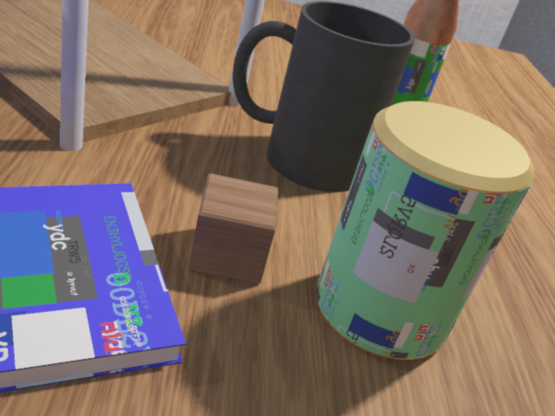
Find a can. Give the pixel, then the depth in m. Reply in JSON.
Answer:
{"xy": [419, 226], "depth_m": 0.255}

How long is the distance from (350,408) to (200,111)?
10.92 inches

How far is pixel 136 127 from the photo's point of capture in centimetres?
43.2

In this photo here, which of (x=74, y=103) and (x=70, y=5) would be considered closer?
(x=70, y=5)

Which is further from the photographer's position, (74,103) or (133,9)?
(133,9)

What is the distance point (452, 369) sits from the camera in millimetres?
306

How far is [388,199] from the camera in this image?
25.9 cm

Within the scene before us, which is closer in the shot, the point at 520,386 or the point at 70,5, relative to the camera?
the point at 520,386

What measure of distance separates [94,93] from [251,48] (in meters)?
0.122

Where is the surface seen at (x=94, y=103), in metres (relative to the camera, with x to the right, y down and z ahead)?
(-0.129, -0.073, 0.425)

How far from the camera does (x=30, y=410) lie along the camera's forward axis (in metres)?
0.238

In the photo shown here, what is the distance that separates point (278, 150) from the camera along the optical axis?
42.0cm

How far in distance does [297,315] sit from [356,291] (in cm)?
4.1

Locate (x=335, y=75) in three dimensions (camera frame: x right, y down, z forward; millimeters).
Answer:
(35, -81, 372)

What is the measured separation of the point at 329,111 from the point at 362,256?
0.135 m

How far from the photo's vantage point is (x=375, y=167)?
0.262 metres

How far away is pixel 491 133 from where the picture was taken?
27.9 centimetres

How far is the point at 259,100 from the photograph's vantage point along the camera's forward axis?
51.4 centimetres
